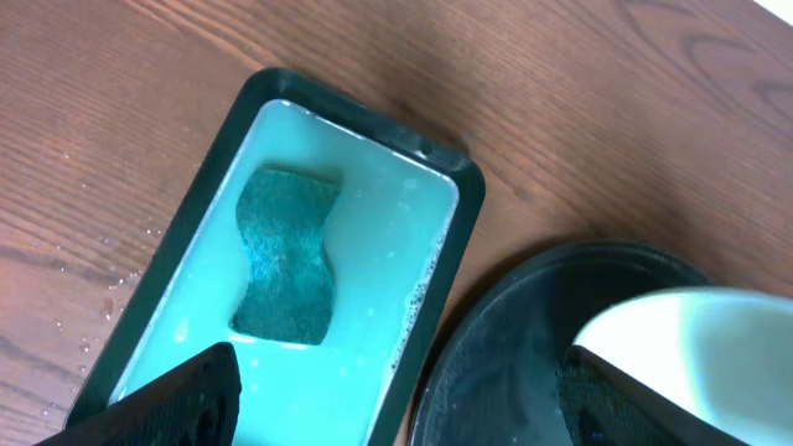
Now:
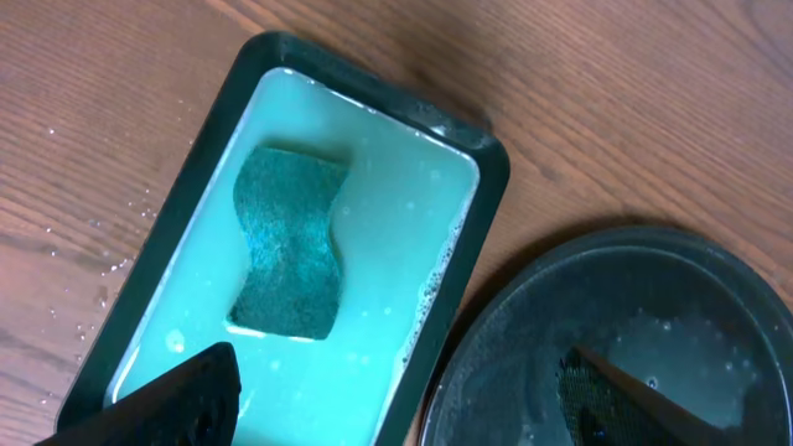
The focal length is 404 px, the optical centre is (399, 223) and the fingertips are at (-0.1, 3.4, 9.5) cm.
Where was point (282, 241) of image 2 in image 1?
[280, 254]
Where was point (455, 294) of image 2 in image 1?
[439, 303]
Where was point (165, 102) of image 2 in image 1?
[172, 130]
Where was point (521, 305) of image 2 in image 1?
[499, 313]
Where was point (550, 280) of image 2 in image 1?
[525, 290]
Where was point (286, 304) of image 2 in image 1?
[284, 312]
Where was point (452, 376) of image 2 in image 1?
[438, 380]
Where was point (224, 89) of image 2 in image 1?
[228, 119]
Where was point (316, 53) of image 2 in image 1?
[311, 87]
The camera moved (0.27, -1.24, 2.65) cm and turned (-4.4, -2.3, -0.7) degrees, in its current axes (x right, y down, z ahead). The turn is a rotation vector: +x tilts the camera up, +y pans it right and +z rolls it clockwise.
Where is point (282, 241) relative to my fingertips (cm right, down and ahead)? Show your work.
In image 1: (280, 254)
Lens distortion: small
Corrected for the turn = (280, 254) rotated by (4.4, 2.3, 0.7) degrees = (298, 221)
Parallax in y = 221 - 241 = -20 px
Pixels from centre = 221 - 223 = -2 px
Depth = (focal length × move down - pixels from centre × move ahead) / parallax = (404 × (-1.24) - (-2) × 2.65) / (-20) = (-500.96 - (-5.3)) / (-20) = -495.66 / (-20) = 24.8 cm
Right of the camera = (x - centre x) × depth / focal length = (282 - 399) × 24.8 / 404 = -7.2 cm
Down from the camera = (y - centre y) × depth / focal length = (241 - 223) × 24.8 / 404 = 1.1 cm
From the fingertips = (right, down, depth) - fingertips = (-7.2, 1.1, 24.8) - (-0.1, 3.4, 9.5) = (-7.1, -2.3, 15.3) cm
If I closed now, would that point be between the fingertips? no
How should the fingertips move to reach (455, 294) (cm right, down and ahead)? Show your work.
In image 1: (439, 303)
Lens distortion: small
Corrected for the turn = (439, 303) rotated by (4.4, 2.3, 0.7) degrees = (454, 272)
Parallax in y = 272 - 294 = -22 px
Pixels from centre = 272 - 223 = 49 px
Depth = (focal length × move down - pixels from centre × move ahead) / parallax = (404 × (-1.24) - 49 × 2.65) / (-22) = (-500.96 - 129.85) / (-22) = -630.81 / (-22) = 28.7 cm
Right of the camera = (x - centre x) × depth / focal length = (455 - 399) × 28.7 / 404 = 4.0 cm
Down from the camera = (y - centre y) × depth / focal length = (294 - 223) × 28.7 / 404 = 5.0 cm
From the fingertips = (right, down, depth) - fingertips = (4.0, 5.0, 28.7) - (-0.1, 3.4, 9.5) = (4.1, 1.6, 19.2) cm
If I closed now, would that point be between the fingertips? no
